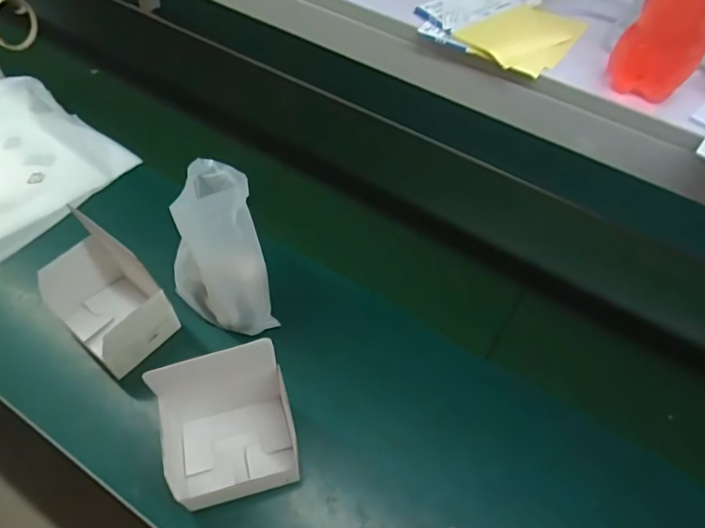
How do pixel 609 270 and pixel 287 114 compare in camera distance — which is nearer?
pixel 609 270

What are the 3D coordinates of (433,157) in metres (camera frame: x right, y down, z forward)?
(0.184, -0.242, 1.140)

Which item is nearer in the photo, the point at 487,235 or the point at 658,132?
the point at 658,132

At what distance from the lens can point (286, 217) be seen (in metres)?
1.166

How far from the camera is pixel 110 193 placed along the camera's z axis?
2.880 feet

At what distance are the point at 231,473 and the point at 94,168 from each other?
2.029 feet

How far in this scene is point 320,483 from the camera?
0.654 meters

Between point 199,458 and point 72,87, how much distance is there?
91.7cm

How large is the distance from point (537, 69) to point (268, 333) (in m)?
0.521

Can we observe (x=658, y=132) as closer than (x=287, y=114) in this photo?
Yes

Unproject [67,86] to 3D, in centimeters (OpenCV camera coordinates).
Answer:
(-64.7, -40.4, 111.3)

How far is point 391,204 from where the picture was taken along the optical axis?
1083 millimetres

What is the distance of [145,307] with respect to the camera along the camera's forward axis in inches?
26.20

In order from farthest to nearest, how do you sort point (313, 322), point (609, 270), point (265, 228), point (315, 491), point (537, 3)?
point (265, 228) → point (609, 270) → point (313, 322) → point (315, 491) → point (537, 3)

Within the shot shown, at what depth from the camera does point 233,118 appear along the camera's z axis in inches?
44.57

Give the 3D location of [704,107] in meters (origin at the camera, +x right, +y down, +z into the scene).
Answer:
(0.290, -0.129, 0.417)

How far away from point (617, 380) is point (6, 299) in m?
1.131

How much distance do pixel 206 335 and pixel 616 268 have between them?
0.700 m

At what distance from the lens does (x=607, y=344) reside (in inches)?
38.92

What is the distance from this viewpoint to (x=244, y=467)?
64.2 centimetres

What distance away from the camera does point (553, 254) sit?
978 mm

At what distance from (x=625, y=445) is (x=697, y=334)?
0.693 feet

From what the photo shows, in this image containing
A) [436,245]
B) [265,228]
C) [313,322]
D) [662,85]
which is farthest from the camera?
[265,228]
